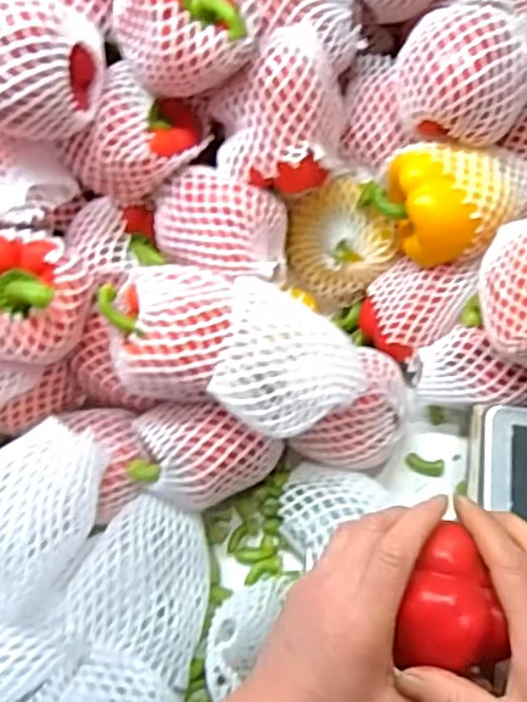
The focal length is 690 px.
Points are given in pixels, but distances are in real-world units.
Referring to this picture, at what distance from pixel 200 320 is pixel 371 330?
0.582ft

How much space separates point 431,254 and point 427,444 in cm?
16.7

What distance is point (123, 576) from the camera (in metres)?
0.502

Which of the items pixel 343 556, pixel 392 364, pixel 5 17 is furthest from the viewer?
pixel 392 364

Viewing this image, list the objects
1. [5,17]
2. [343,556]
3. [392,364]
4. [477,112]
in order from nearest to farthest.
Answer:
1. [343,556]
2. [5,17]
3. [477,112]
4. [392,364]

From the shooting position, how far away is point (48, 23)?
45.6 centimetres

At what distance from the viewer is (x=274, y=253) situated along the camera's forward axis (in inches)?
21.70

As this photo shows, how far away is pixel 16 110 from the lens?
0.470m

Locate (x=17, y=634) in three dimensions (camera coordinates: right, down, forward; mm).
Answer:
(-157, 183, 476)

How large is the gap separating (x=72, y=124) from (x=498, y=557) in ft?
1.295

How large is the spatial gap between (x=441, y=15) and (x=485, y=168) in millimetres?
119

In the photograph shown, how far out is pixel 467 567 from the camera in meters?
0.360

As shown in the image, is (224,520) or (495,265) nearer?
(495,265)

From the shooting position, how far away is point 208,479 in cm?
52.3

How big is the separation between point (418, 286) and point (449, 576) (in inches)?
10.74

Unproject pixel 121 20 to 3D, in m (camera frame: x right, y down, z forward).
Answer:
(-0.099, -0.236, 0.500)

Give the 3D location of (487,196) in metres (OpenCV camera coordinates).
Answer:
(0.172, -0.119, 0.512)

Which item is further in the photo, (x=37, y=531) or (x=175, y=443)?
(x=175, y=443)

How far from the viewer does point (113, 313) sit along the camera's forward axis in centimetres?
50.0

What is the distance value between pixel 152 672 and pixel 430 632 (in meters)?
0.225

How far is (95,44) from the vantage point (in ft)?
1.598

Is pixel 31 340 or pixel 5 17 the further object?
pixel 31 340

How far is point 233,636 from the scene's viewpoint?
477 mm
